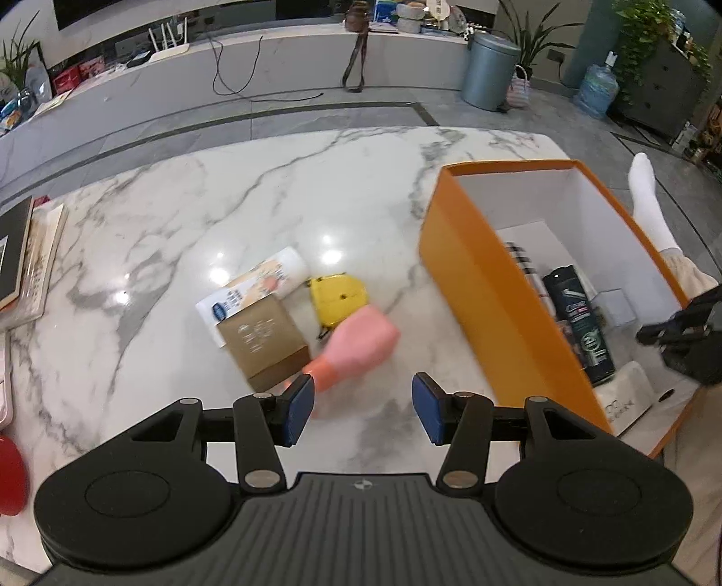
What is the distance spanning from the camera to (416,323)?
1.071ft

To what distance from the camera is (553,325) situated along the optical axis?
0.20 meters

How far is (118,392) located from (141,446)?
27.8 cm

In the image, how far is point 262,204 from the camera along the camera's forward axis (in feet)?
1.30

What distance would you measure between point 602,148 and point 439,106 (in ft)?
3.59

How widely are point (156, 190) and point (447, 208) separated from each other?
1.308 ft

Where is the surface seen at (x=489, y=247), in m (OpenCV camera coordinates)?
(0.098, -0.041, 0.245)

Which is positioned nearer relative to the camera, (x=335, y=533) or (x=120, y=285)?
(x=335, y=533)

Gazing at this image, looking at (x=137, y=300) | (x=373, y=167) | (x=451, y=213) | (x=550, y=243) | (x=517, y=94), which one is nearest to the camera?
(x=451, y=213)

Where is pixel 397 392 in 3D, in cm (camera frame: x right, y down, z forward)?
(3.2, 8.1, 28.9)

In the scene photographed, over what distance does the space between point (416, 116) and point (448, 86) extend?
1.537ft

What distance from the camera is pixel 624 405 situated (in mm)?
277

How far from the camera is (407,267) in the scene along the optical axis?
1.184 feet

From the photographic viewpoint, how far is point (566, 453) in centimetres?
6.1

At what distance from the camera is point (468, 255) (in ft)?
0.91

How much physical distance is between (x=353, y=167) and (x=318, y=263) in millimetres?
178

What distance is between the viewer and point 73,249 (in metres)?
0.34

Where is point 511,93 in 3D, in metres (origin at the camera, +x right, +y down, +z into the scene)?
(0.834, -1.148, 1.481)

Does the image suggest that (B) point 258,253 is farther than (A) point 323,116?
No

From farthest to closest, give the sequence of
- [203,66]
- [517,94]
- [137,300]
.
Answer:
1. [517,94]
2. [203,66]
3. [137,300]

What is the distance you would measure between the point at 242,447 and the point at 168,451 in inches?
0.72

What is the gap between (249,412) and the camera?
0.09m
